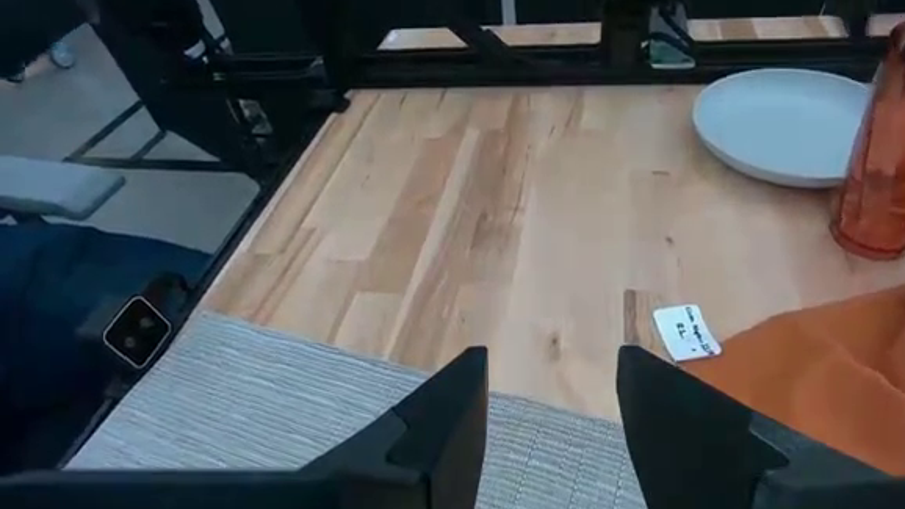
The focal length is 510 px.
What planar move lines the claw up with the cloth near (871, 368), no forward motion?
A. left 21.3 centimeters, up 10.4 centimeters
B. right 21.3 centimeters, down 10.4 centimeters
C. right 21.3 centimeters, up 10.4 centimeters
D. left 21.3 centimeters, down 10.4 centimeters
B. right 21.3 centimeters, down 10.4 centimeters
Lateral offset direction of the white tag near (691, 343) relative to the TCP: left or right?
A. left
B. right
B. right
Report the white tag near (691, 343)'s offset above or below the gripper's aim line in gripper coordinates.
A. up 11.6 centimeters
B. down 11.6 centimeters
B. down 11.6 centimeters
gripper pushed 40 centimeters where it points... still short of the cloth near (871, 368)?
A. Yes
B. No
B. No
